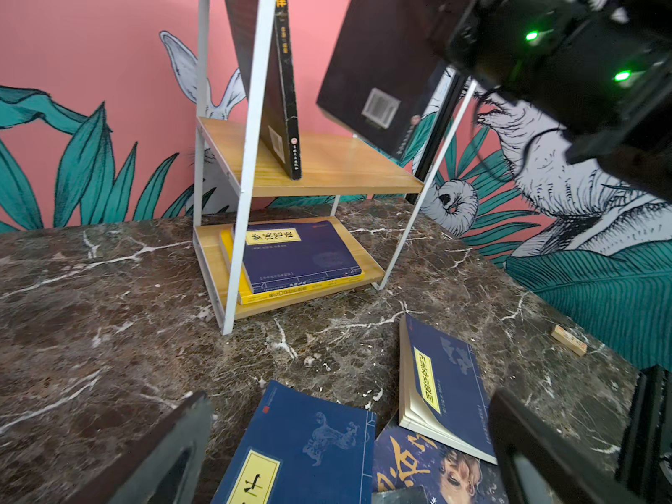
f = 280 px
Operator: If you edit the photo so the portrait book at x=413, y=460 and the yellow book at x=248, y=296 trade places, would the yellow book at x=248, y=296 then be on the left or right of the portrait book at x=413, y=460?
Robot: Right
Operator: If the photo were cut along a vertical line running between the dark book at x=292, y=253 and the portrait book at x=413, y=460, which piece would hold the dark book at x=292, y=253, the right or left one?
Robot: Left
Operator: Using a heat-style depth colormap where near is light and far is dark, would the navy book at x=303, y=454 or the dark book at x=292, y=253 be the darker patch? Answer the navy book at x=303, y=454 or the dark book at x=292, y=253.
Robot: The dark book
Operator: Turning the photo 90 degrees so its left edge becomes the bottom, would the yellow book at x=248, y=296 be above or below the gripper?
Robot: Below
